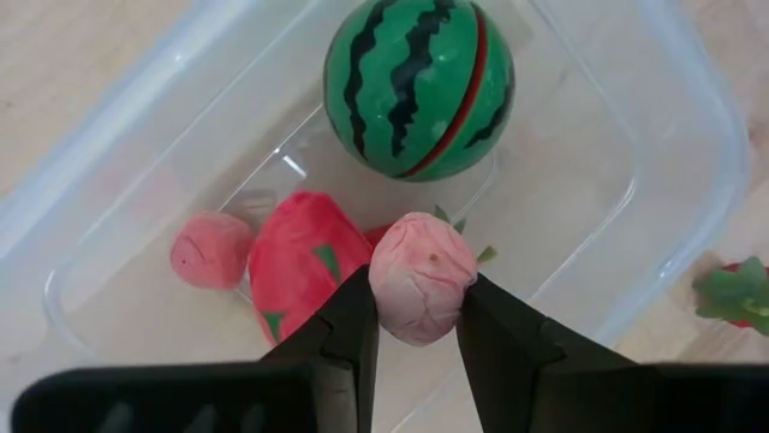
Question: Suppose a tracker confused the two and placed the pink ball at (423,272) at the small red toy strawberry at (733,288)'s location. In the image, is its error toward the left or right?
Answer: right

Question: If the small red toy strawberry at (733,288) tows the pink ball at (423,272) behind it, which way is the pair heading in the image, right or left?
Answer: right

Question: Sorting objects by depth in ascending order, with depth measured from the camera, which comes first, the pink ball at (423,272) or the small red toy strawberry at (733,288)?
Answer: the pink ball

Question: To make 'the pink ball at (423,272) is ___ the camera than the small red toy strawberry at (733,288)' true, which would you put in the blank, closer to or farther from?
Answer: closer to

